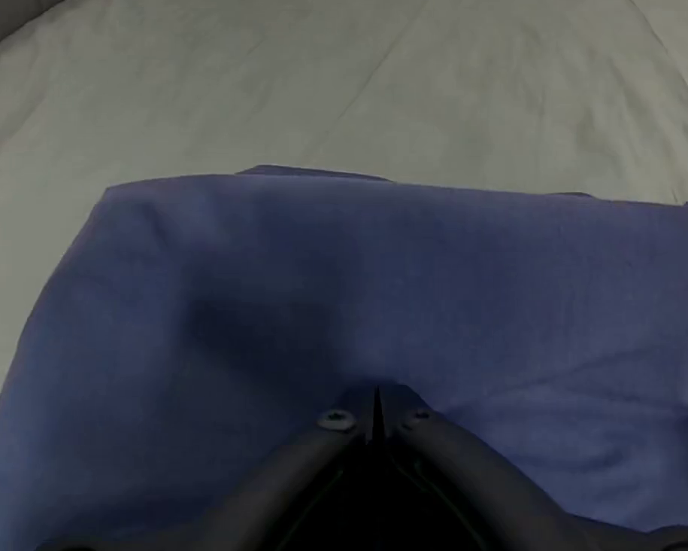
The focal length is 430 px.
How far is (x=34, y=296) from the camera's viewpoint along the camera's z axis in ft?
0.584

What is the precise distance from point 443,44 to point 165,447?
30.6 cm

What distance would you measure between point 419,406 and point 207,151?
0.191 meters

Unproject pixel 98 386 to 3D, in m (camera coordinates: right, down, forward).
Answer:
(-0.070, 0.034, 0.109)

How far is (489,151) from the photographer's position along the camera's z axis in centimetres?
20.1

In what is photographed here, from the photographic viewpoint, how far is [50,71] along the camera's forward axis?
365mm

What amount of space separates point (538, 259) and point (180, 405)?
105 millimetres

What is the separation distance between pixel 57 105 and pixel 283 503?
384 millimetres

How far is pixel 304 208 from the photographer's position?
0.118 meters

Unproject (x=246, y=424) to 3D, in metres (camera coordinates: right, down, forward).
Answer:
(-0.027, 0.041, 0.113)

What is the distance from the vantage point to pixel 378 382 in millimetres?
111

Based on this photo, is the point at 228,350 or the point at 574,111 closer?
the point at 228,350

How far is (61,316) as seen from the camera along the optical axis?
116 millimetres

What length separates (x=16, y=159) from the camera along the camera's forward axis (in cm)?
25.9

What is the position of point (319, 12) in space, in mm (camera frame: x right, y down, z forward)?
(-28, -242, 346)

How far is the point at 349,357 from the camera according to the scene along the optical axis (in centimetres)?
11.4

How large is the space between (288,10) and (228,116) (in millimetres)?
195

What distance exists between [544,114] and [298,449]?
223 millimetres

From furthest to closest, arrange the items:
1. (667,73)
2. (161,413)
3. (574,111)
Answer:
(667,73) > (574,111) > (161,413)

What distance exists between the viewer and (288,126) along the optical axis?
9.18 inches

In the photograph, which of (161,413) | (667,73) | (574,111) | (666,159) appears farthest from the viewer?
(667,73)

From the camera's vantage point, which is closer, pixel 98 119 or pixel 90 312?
pixel 90 312

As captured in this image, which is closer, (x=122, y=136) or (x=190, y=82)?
(x=122, y=136)
